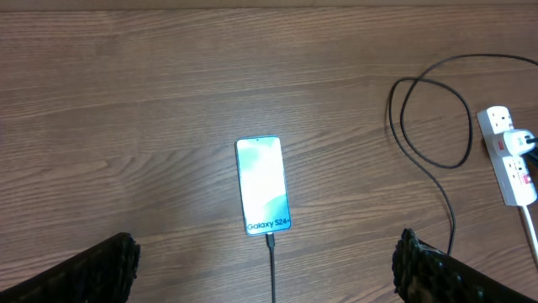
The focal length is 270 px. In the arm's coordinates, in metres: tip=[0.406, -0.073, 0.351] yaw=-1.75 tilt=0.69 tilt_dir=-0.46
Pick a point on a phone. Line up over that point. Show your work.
Phone: pixel (261, 163)
Where the gripper would land: (217, 216)
Gap right in the picture ≈ 0.067 m
Gap up in the picture ≈ 0.088 m
Picture right, in the arm's axes = (cos(yaw), sin(yaw)) = (cos(-1.75), sin(-1.75)) = (-0.178, -0.984)
Picture up, in the arm's axes = (-sin(yaw), cos(yaw)) = (0.984, -0.178)
Move = gap right * picture right + gap up * picture up = 0.067 * (-0.178, -0.984) + 0.088 * (0.984, -0.178) = (0.075, -0.082) m
Target = tip + move = (0.406, -0.073) + (0.075, -0.082) = (0.481, -0.155) m
Distance to move = sqrt(0.075^2 + (-0.082)^2) = 0.111 m
Lined up before moving (within 0.02 m)? 0.111 >= 0.02, so no
